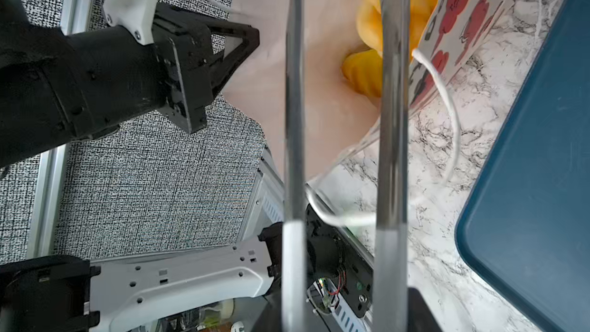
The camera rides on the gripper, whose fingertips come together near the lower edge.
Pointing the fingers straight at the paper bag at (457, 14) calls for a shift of 9.2 cm right and 5.0 cm up.
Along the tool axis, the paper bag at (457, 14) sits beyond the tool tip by 21.4 cm.
